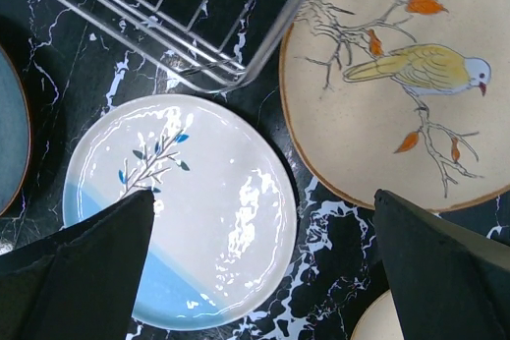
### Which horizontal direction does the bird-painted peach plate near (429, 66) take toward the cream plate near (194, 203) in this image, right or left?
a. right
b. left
b

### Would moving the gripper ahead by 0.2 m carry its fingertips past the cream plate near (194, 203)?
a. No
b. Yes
b

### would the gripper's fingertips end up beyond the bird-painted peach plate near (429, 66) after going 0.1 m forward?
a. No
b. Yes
a

